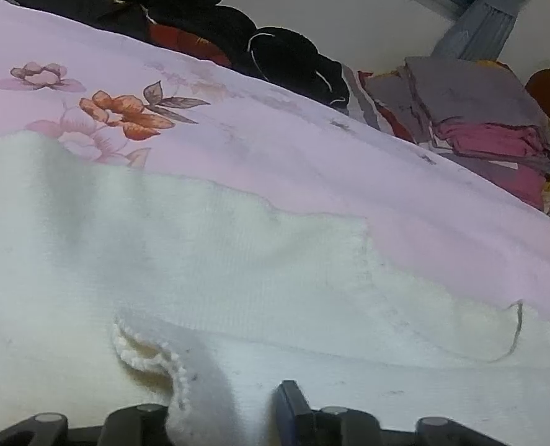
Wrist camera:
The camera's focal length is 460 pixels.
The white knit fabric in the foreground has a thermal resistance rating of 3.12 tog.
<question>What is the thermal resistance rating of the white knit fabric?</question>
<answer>The thermal resistance rating of the white knit fabric is 3.12 tog.</answer>
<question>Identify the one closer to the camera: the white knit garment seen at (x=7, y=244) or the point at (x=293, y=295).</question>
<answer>the white knit garment seen at (x=7, y=244)</answer>
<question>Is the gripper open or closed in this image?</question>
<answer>The gripper is open.</answer>
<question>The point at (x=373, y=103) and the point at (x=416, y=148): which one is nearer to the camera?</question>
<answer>the point at (x=416, y=148)</answer>
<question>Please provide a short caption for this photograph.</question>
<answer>White knit garment on floral bedding</answer>
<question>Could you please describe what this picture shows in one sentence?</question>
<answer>A white knit garment lies on a pink floral-patterned cloth in front of a black gripper, with dark items and a stack of folded fabrics in the background.</answer>
